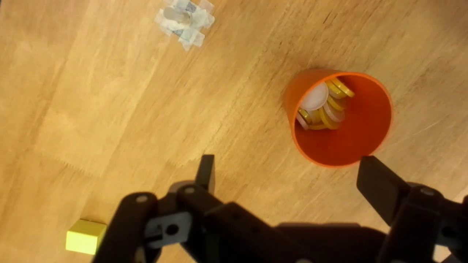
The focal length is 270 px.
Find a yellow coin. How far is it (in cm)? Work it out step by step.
Pixel: (335, 91)
Edge pixels: (326, 84), (342, 98)
Apparent span = sqrt((342 - 326)**2 + (98 - 84)**2) = 21 px
True span ~ 2.0 cm
Distance = focal length * true span / apparent span = 270 * 2.0 / 21 = 25.7 cm
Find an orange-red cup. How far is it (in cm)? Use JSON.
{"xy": [333, 148], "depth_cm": 23.6}
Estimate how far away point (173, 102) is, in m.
0.28
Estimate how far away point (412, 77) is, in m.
0.28
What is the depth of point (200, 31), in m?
0.25
